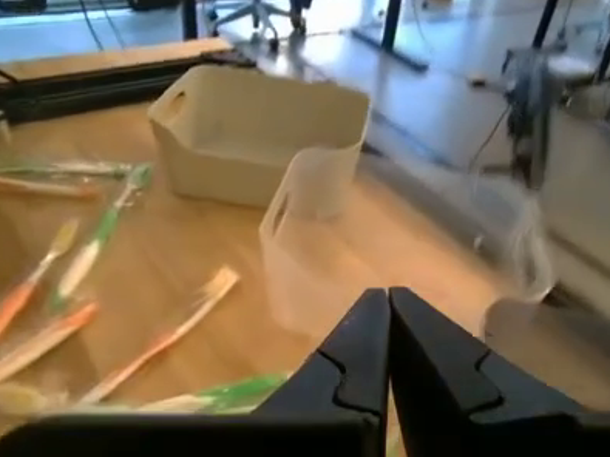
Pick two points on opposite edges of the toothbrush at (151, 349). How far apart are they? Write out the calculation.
Physical size ~ 13.6 cm
Opposite edges: (94, 403), (235, 272)
Size in pixels = sqrt((235 - 94)**2 + (403 - 272)**2) = 192 px
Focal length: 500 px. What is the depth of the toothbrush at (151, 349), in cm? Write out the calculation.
Distance from the camera = focal length * physical size / size in pixels = 500 * 13.6 / 192 = 35.4 cm
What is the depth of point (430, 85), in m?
3.005
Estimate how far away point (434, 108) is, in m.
2.756
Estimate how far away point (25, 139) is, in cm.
53.3
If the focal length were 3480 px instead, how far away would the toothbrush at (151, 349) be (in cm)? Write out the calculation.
Distance from the camera = focal length * physical size / size in pixels = 3480 * 13.6 / 192 = 246.5 cm
